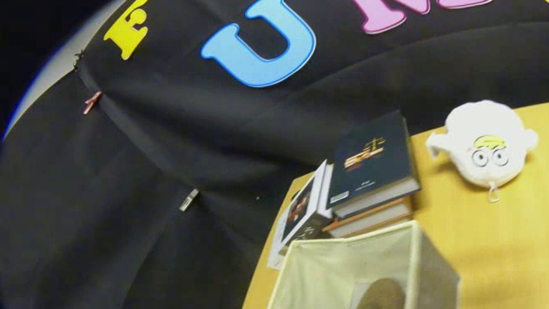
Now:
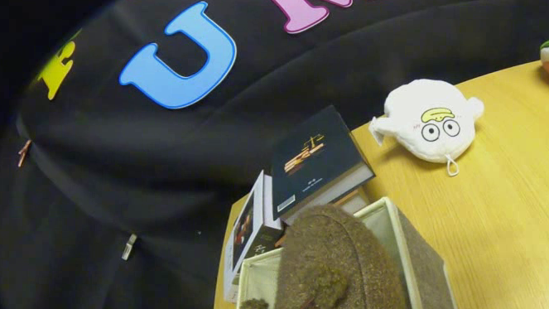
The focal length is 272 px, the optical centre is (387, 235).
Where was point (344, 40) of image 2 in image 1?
[421, 45]
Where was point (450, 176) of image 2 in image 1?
[490, 201]
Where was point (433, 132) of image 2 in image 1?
[482, 158]
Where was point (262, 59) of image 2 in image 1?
[339, 53]
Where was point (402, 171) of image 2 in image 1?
[449, 186]
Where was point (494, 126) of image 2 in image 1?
[545, 159]
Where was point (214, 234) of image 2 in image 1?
[271, 203]
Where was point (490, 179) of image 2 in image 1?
[526, 211]
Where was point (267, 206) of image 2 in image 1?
[322, 195]
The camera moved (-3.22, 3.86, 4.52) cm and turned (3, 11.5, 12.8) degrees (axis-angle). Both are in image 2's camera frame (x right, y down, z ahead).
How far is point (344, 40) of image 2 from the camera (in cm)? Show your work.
In image 1: (421, 45)
Lens distortion: too large to triangulate
Estimated depth ≈ 49.8 cm
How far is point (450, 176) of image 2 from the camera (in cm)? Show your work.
In image 1: (490, 201)
Lens distortion: too large to triangulate
Estimated depth ≈ 43.5 cm
